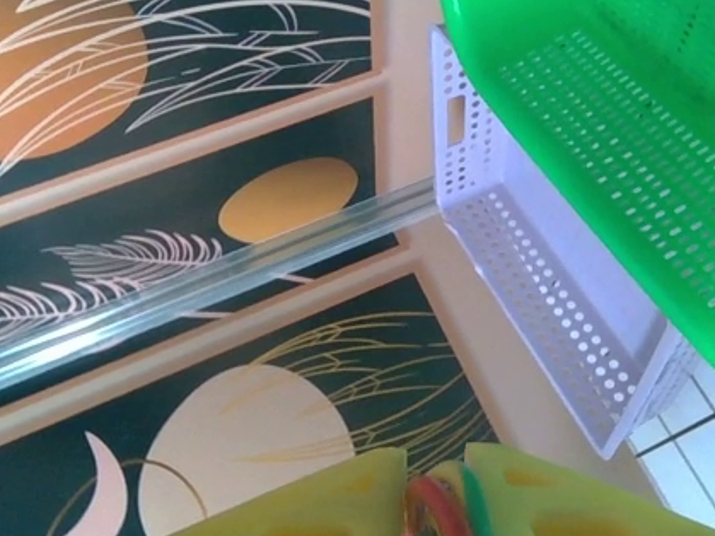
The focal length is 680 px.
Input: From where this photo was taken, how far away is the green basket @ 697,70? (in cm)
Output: 38.9 centimeters
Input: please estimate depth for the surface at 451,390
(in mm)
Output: 847 millimeters
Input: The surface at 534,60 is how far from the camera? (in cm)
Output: 46.7 centimeters
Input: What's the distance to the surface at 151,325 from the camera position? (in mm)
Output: 897 millimeters
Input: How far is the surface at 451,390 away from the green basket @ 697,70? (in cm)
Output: 54.1 centimeters
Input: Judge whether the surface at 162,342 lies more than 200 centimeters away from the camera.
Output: No
